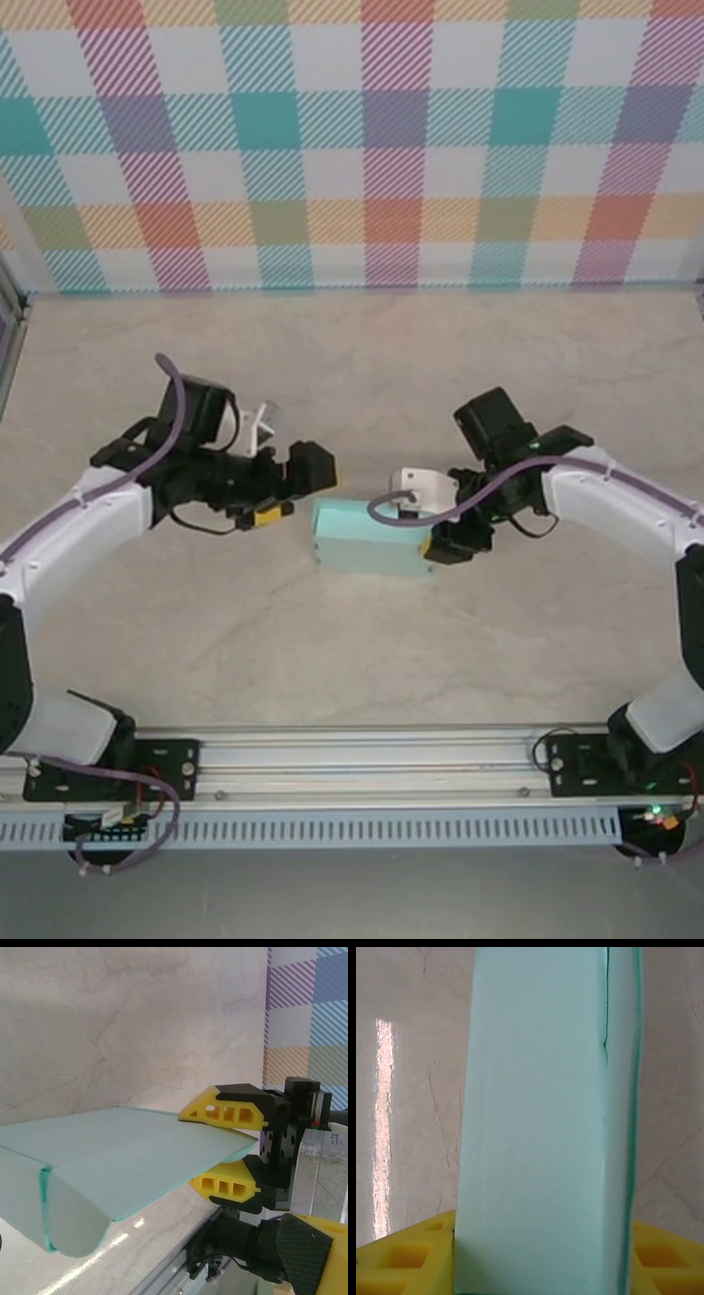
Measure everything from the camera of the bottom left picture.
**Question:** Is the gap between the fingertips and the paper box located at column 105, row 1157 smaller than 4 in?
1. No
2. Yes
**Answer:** 2

